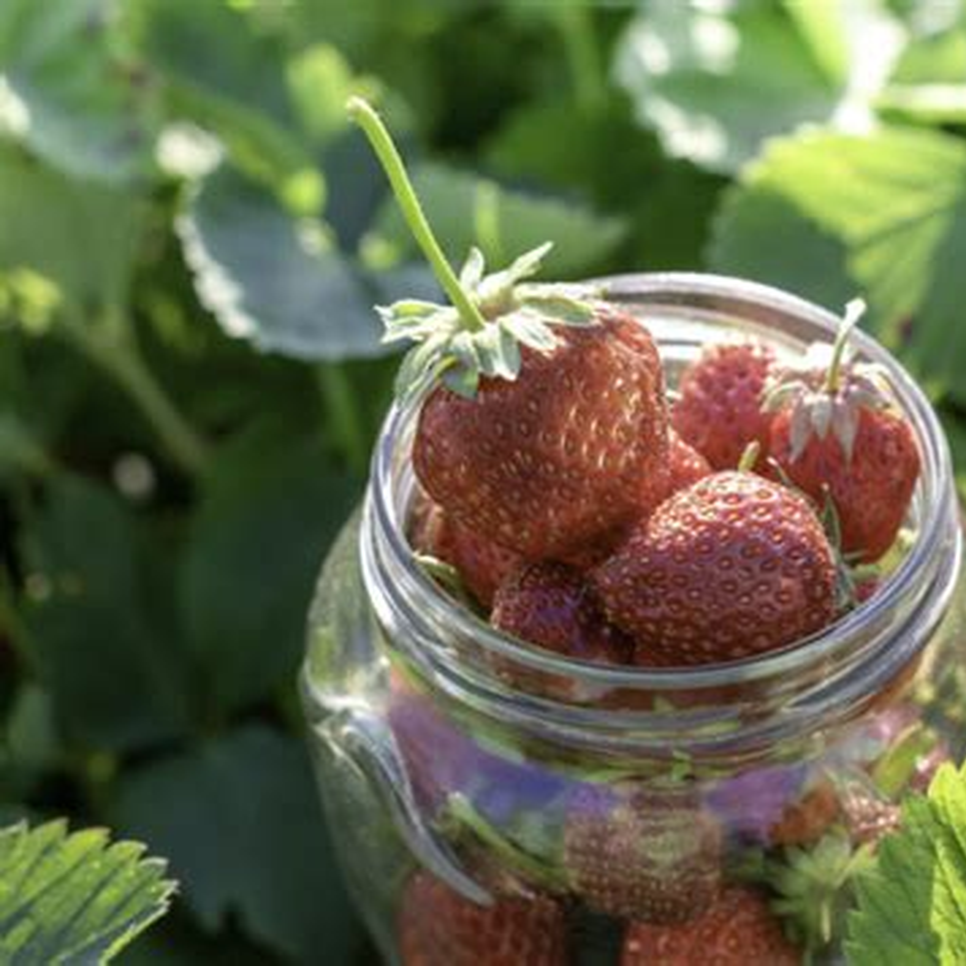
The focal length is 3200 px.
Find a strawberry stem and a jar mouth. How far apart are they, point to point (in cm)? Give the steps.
Strawberry stem: at (413, 210), depth ≈ 41.7 cm
Jar mouth: at (828, 647), depth ≈ 41.6 cm
Gap across the image ≈ 7.8 cm
Depth gap = 41.7 − 41.6 = 0.1 cm
Total distance = √(gap across the image² + depth gap²) = √(7.8² + 0.1²) = 7.8 cm
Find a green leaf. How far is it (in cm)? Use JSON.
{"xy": [894, 240], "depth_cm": 56.0}
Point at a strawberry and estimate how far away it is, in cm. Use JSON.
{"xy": [525, 397], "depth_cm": 42.3}
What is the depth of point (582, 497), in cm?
43.0
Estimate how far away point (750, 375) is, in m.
0.458
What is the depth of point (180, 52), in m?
0.589
